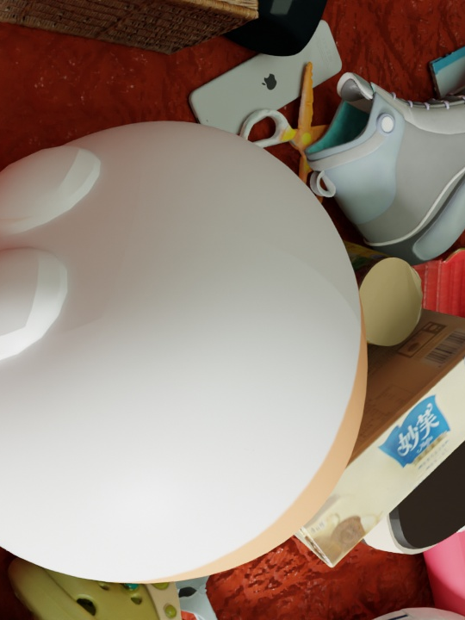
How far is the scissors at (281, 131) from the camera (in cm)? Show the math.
Edges: (312, 67), (256, 144)
Real span across the line of sight ≈ 7.8 cm
Span in pixels = √((312 − 256)² + (144 − 67)²) = 95 px
Focal length ≈ 790 px
Depth = focal length × real span / span in pixels = 790 × 7.8 / 95 = 64.9 cm
